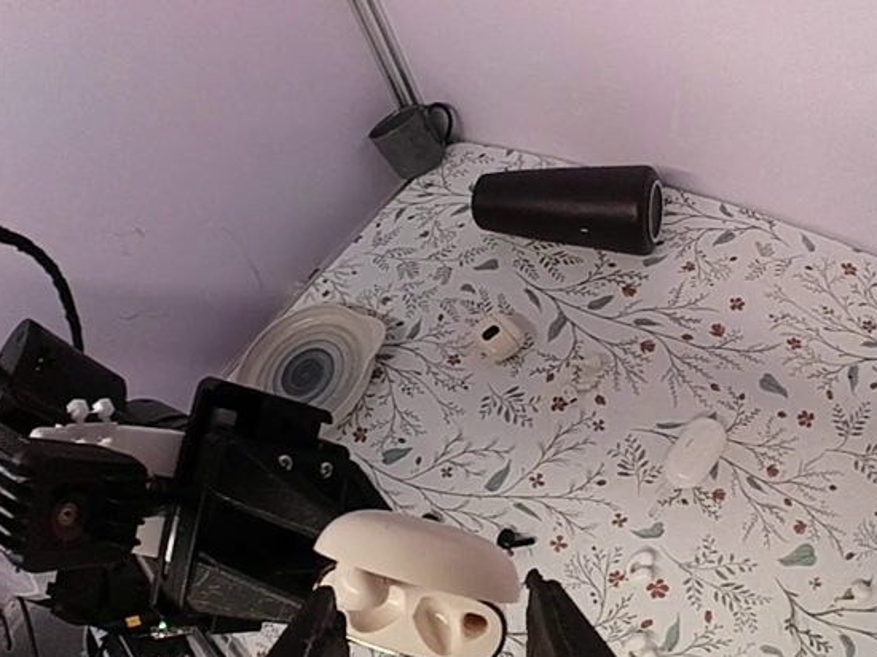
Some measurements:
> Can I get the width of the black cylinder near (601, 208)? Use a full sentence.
To grasp the black cylinder near (601, 208), the gripper must open about 0.083 metres.
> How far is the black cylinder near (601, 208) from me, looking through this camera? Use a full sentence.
The black cylinder near (601, 208) sits 0.530 metres from the camera.
